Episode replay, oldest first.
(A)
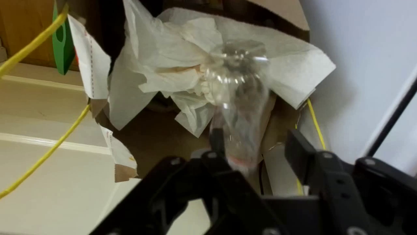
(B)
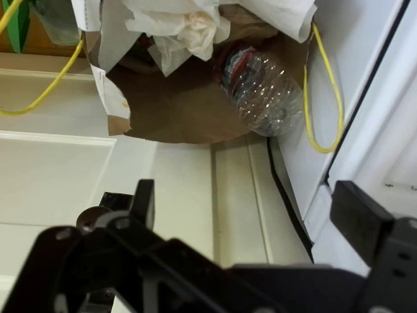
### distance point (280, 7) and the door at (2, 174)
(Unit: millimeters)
593

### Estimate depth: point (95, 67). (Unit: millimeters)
290

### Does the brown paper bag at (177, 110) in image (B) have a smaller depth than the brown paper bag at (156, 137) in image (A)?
Nope

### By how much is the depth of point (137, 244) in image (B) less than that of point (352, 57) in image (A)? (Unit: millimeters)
134

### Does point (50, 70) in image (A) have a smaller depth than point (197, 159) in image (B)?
Nope

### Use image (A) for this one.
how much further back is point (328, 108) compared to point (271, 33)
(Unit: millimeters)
55

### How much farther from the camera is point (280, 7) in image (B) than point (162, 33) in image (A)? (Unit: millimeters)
115

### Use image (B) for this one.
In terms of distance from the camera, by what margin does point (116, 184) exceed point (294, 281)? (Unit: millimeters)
525

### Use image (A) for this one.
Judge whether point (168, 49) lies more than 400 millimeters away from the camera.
Nope

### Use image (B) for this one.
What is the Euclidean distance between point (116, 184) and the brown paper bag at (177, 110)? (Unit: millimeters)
239

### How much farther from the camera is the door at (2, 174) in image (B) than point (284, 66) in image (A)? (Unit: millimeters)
391

